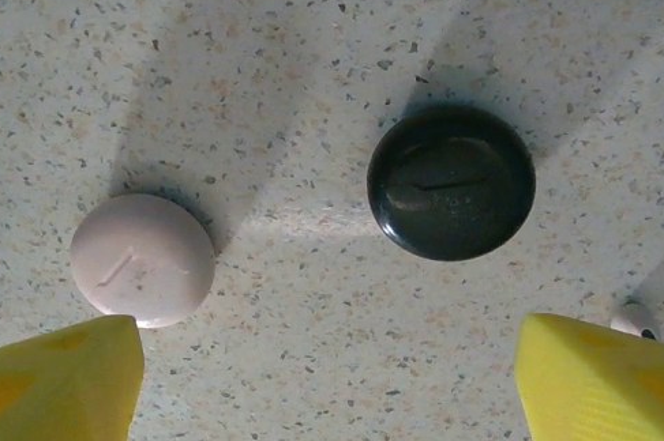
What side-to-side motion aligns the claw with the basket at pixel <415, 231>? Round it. Can't see any basket.
Where in the image do you see the pale-pink charging case, and how far from the camera (in cm)? <142, 259>, 17 cm
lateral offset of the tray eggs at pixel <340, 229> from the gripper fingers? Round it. Not found.
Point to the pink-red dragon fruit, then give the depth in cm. Pink-red dragon fruit not visible.
